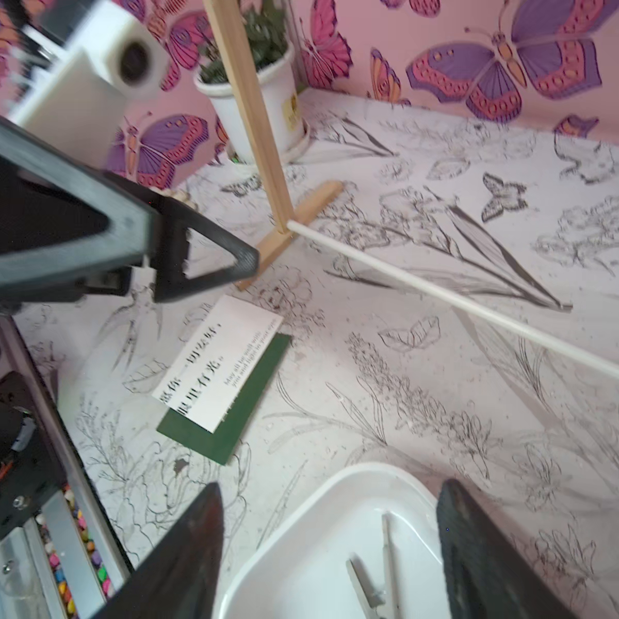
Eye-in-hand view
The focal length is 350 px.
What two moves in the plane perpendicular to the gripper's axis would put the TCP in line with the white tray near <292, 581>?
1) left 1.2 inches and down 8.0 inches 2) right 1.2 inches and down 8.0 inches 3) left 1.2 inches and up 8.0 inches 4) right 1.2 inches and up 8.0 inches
1
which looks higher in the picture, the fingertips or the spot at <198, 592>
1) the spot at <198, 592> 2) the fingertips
2
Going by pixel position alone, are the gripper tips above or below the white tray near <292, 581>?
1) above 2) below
1
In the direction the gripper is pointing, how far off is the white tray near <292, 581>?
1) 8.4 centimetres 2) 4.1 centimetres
1
